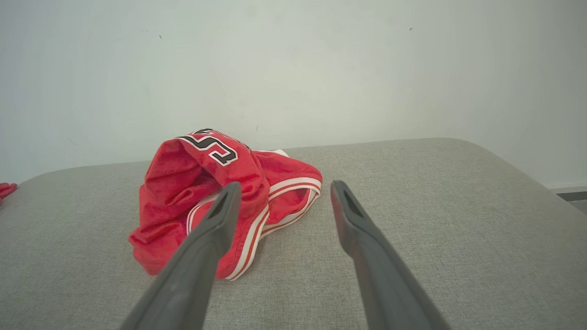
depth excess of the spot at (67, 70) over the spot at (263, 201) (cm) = 32.1
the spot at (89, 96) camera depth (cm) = 58.8
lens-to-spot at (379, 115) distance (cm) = 59.0
